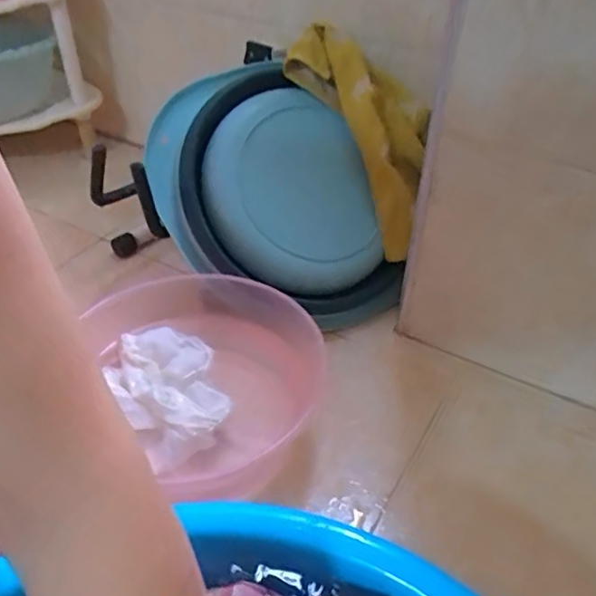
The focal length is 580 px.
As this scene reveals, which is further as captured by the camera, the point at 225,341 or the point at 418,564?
the point at 225,341

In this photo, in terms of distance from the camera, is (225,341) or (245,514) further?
(225,341)

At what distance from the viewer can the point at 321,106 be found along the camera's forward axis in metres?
0.748

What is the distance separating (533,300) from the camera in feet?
2.479

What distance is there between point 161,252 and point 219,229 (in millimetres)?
239

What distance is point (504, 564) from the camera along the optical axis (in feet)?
1.762

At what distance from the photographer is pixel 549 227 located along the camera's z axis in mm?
651

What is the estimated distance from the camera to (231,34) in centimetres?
93.2

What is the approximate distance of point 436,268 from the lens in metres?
0.813

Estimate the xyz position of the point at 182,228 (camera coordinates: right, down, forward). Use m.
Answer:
(-0.143, -0.086, 0.723)

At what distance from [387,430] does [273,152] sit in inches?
14.38

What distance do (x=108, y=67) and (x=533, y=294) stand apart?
34.19 inches

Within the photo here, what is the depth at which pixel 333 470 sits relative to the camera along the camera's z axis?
2.059 ft

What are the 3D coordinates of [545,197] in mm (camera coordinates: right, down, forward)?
(261, -106, 613)

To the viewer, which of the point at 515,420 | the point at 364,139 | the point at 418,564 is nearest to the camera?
the point at 418,564

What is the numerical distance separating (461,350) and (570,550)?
28.3 cm

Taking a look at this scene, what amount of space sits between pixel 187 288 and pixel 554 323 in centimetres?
45.7

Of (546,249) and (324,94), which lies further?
(324,94)

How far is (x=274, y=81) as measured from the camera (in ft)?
2.460

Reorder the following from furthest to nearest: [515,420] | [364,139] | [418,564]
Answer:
[364,139] → [515,420] → [418,564]

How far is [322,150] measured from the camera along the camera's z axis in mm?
731

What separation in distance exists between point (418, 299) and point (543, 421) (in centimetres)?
24.4

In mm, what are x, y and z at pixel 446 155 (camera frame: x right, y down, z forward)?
(168, -162, 661)
